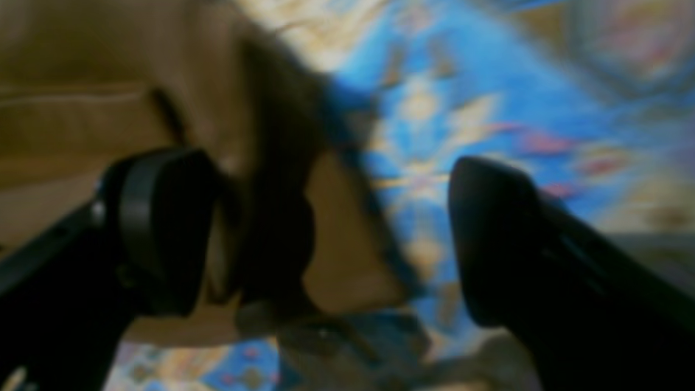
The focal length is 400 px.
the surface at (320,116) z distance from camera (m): 0.125
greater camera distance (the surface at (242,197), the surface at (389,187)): surface at (389,187)
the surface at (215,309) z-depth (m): 0.128
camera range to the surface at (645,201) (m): 0.113
